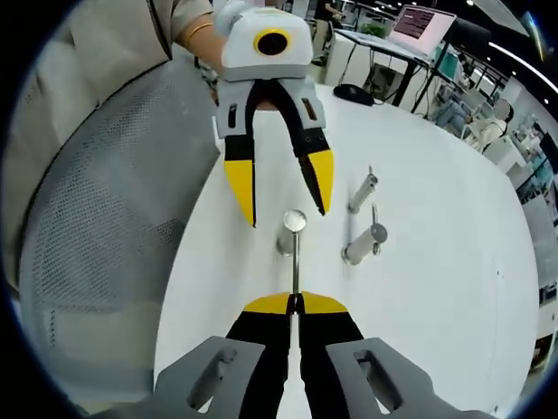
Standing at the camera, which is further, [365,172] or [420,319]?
[365,172]

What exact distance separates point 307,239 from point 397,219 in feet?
0.454

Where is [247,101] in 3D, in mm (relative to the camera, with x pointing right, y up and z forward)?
(-27, 89, 140)

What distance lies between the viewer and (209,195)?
0.238 metres

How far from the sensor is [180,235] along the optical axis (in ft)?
0.872

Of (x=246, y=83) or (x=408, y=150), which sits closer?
(x=246, y=83)

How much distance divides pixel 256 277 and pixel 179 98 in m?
0.255

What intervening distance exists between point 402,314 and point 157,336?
0.282 meters

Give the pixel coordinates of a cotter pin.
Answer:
[295,260]

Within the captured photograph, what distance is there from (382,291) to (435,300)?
9.7 cm

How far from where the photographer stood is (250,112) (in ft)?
0.477

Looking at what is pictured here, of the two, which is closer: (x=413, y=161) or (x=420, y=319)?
(x=420, y=319)

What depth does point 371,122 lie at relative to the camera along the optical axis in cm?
35.9

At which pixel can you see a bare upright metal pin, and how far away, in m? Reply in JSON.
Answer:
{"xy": [293, 231], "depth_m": 0.149}

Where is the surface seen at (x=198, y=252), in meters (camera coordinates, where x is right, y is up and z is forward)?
(-0.091, -0.047, 0.199)

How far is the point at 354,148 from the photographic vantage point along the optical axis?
0.303 m

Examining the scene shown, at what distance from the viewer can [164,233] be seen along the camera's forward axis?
237mm

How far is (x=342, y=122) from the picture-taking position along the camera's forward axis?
344 millimetres

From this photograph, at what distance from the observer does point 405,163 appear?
299mm
